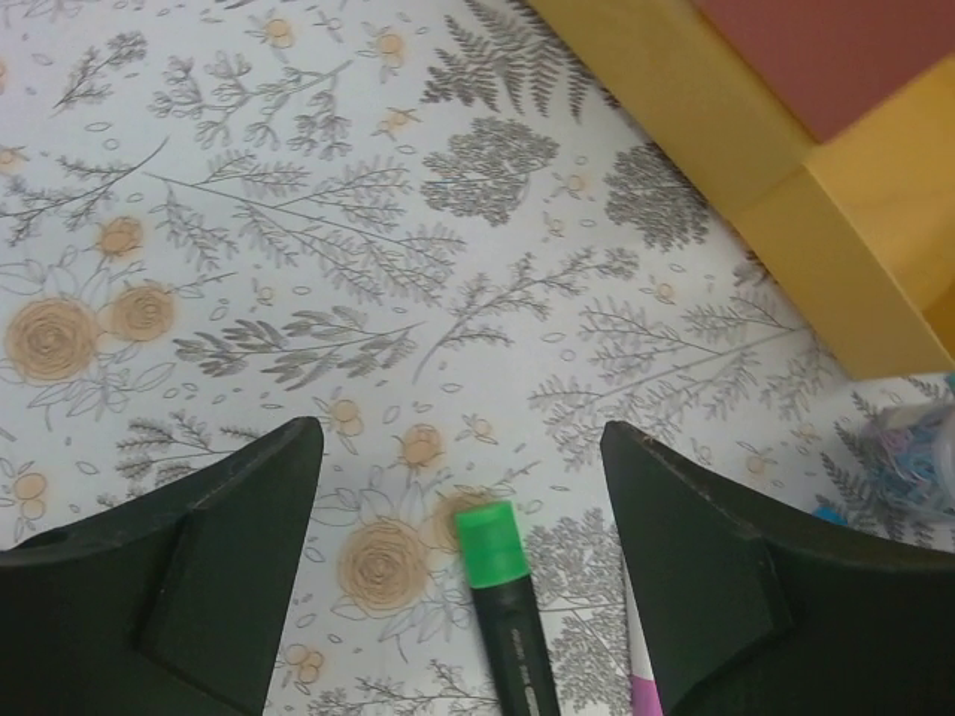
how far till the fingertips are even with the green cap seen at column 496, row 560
14 millimetres

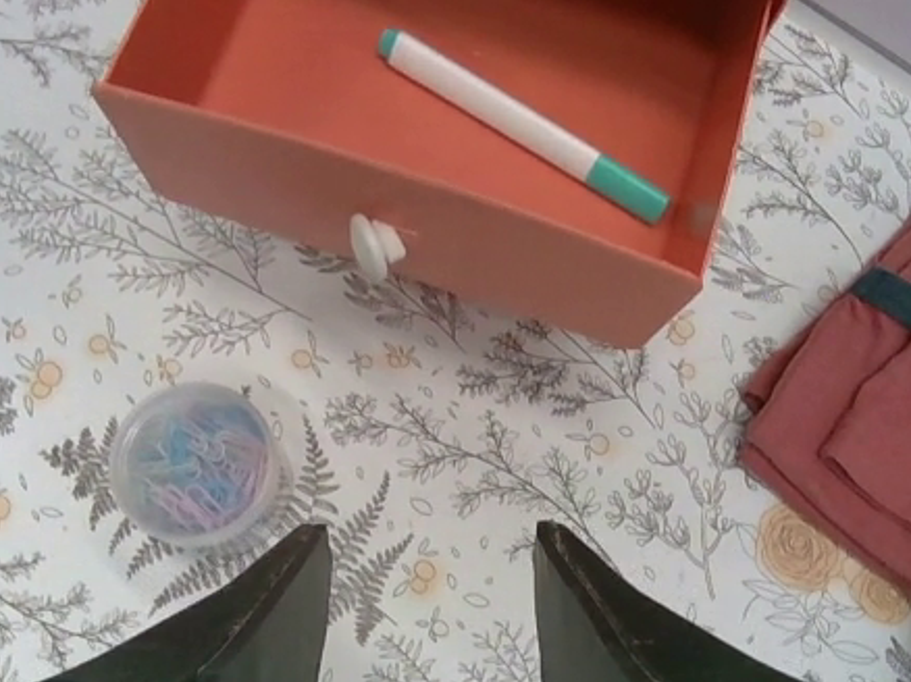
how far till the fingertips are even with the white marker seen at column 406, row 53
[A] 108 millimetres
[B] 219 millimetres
B

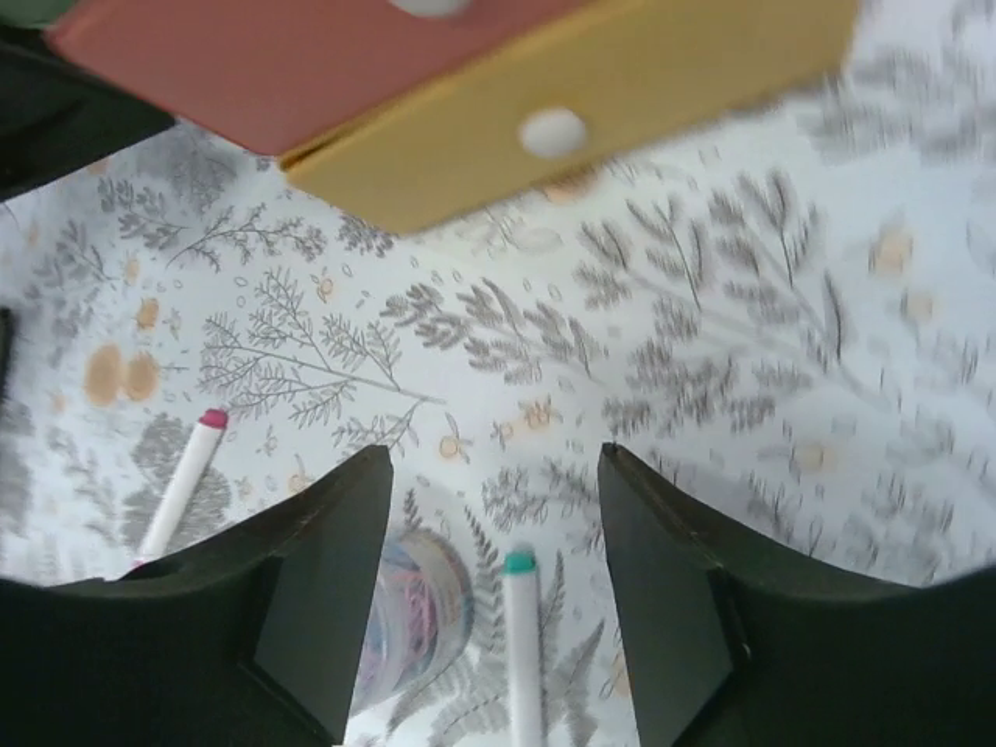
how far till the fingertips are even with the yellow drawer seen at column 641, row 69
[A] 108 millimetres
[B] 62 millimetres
A

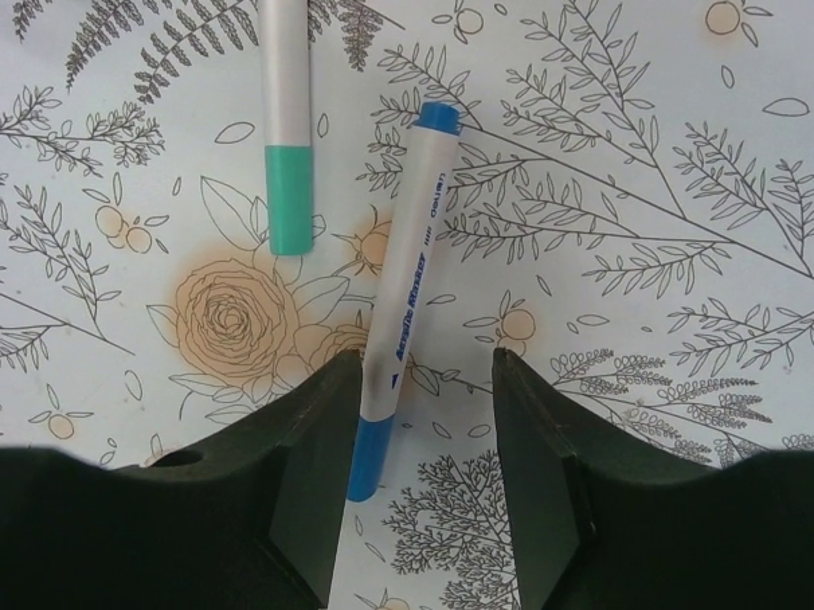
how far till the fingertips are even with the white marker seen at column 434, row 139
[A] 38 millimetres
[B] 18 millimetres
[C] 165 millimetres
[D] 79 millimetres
A

